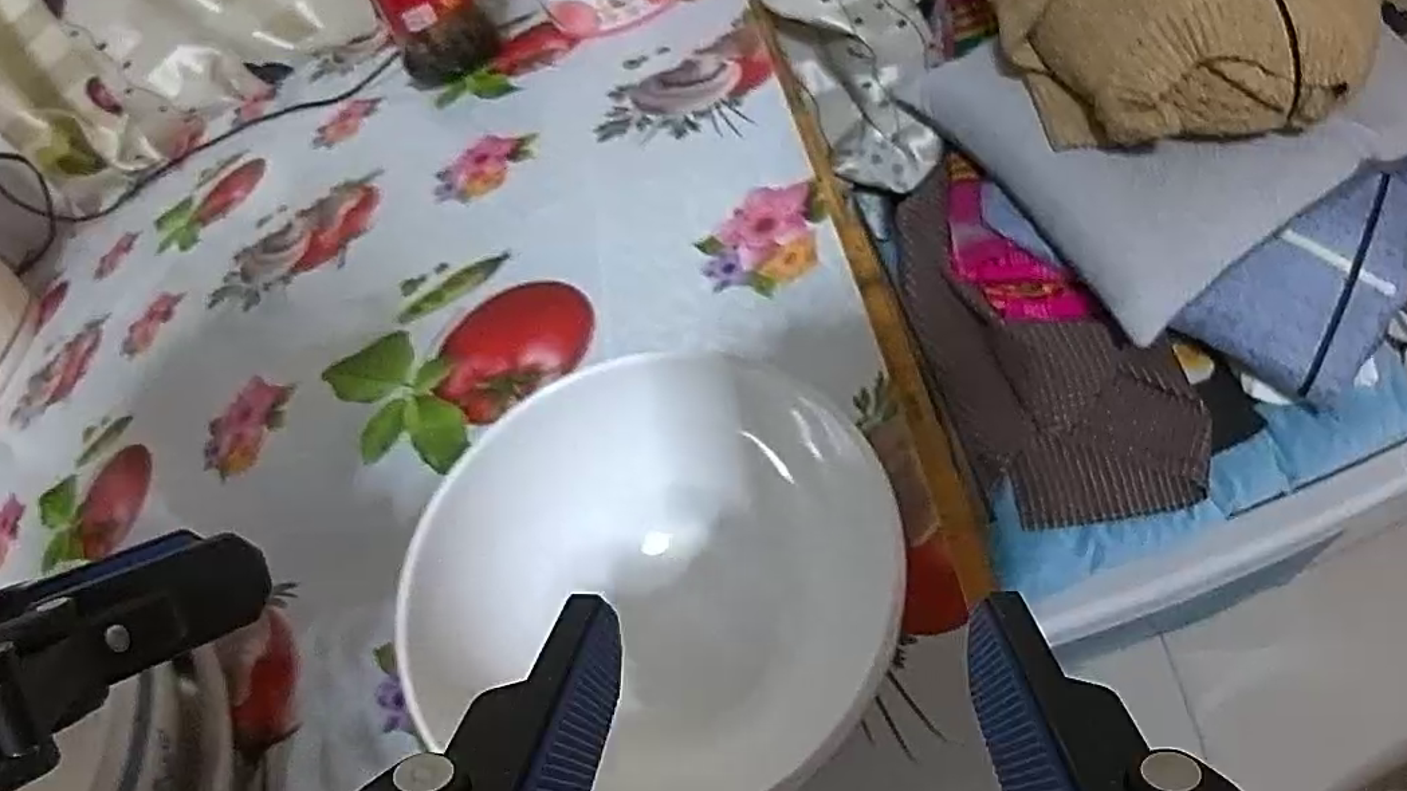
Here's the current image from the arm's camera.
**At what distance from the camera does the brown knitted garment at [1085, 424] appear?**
Approx. 20.5 inches

